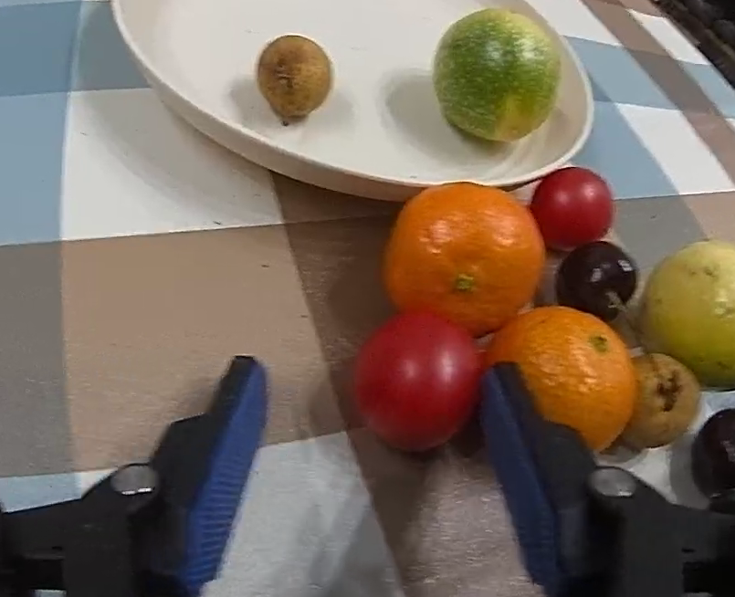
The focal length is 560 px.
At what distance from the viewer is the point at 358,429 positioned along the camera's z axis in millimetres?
139

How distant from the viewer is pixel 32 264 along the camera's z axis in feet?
0.44

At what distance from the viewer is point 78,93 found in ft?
0.56

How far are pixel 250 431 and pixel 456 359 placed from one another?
4.6 cm

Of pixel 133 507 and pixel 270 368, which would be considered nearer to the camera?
pixel 133 507

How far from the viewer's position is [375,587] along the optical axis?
0.389ft

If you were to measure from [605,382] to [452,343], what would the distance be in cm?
4.0

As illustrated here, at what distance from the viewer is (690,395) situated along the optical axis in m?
0.14

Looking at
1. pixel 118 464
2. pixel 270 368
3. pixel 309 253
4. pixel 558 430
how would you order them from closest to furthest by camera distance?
pixel 558 430
pixel 118 464
pixel 270 368
pixel 309 253

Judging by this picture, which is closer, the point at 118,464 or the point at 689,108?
the point at 118,464

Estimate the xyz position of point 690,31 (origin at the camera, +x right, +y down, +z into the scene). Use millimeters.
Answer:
(961, -758, 1319)

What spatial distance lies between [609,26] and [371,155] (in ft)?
0.89

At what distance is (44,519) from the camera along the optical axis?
74 mm

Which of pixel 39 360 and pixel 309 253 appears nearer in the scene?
pixel 39 360

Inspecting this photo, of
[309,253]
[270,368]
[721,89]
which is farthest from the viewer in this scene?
[721,89]

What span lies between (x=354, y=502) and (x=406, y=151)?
121 millimetres

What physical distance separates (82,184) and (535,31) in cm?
16.1

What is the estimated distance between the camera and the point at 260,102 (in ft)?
0.61

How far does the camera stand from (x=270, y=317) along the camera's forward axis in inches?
5.87

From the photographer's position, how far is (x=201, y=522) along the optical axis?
7.9cm

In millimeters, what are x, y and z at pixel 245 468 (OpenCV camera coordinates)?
(-23, 33, 103)

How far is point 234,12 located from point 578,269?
0.17m

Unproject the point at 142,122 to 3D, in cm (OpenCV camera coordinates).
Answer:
(-7.6, -5.7, 17.1)
